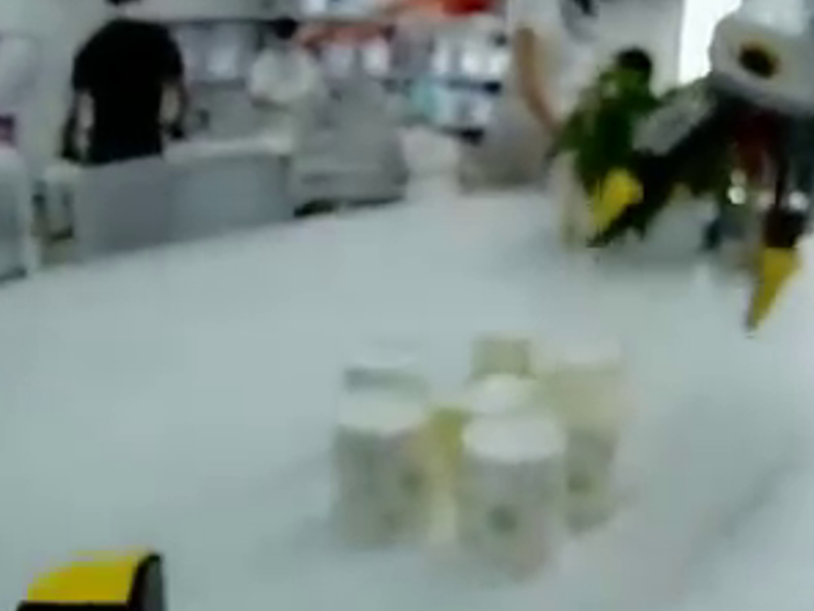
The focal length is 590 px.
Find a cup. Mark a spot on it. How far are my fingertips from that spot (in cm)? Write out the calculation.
Where the fingertips would meet: at (471, 533), depth ≈ 12.4 cm
Cup: at (512, 455), depth ≈ 29.3 cm
Forward = object depth − fingertip depth = 29.3 − 12.4 = 16.9 cm
Right of the fingertips ≈ 1.8 cm
Down from the fingertips ≈ 2.5 cm
Straight-line distance = √(forward² + right² + down²) = √(16.9² + 1.8² + 2.5²) = 17.2 cm
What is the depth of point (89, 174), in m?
0.91
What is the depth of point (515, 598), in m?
0.30
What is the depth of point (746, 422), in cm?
46.6
